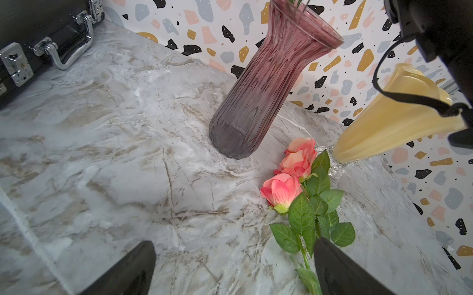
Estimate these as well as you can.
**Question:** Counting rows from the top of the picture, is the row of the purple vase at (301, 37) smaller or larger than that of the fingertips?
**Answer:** Smaller

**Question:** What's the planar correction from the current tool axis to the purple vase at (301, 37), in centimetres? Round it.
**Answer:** 7 centimetres to the right and 11 centimetres up

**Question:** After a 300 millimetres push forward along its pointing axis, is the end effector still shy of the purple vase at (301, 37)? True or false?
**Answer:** False

